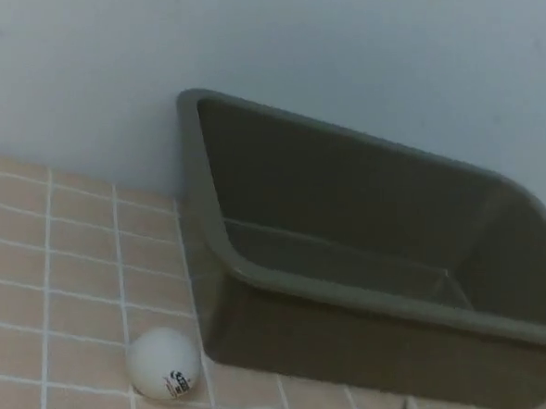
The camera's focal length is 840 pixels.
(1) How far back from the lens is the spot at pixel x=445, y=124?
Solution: about 67.1 centimeters
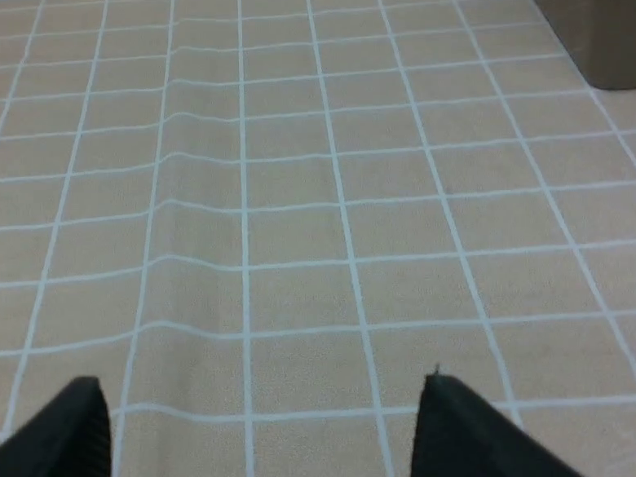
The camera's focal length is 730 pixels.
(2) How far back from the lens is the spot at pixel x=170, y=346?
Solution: about 29.7 centimeters
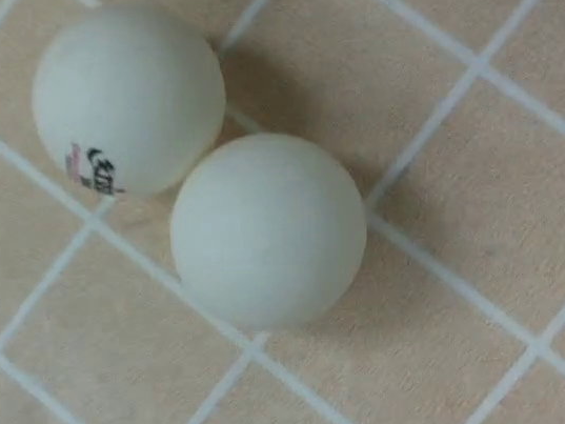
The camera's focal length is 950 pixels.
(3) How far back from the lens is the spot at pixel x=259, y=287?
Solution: about 18.1 centimeters
